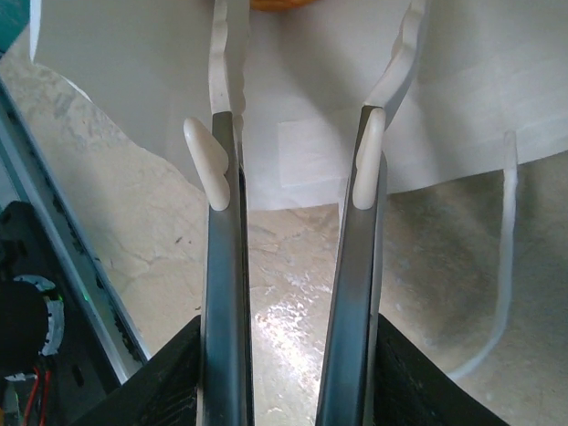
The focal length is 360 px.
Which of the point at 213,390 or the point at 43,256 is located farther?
the point at 43,256

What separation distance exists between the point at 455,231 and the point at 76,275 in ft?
0.824

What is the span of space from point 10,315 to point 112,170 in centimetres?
11.2

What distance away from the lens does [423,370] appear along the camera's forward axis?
6.4 cm

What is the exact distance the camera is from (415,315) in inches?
6.70

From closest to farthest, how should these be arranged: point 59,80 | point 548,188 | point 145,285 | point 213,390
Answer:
1. point 213,390
2. point 548,188
3. point 145,285
4. point 59,80

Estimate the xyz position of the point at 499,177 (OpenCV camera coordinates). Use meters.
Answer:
(0.101, -0.017, 0.167)

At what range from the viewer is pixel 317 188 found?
19.8 centimetres

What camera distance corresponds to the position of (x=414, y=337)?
6.65 inches

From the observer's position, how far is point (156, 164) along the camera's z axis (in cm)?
24.6

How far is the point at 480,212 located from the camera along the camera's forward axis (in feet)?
0.549

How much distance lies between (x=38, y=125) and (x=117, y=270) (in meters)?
0.162

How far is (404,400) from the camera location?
0.211ft

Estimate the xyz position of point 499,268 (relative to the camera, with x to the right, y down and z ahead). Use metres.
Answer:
(0.097, 0.025, 0.161)

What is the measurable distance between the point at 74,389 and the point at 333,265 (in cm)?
18.9

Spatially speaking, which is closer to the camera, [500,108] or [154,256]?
[500,108]

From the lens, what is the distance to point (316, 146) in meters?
0.203

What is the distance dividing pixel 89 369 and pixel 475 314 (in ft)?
0.753

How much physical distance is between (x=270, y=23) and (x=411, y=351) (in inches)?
8.29

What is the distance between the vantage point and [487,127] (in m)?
0.172

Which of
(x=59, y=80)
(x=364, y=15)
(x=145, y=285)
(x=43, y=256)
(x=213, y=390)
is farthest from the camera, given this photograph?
(x=59, y=80)

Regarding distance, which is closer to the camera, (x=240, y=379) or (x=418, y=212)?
(x=240, y=379)

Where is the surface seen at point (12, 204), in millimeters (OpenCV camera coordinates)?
(-219, -7, 285)
